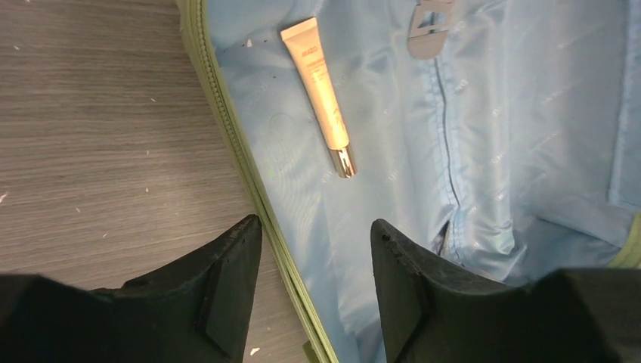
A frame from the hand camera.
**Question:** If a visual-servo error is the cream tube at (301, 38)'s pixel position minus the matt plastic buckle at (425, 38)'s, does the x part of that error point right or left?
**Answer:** Left.

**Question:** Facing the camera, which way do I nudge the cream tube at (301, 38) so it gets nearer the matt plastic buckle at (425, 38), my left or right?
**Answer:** Left.

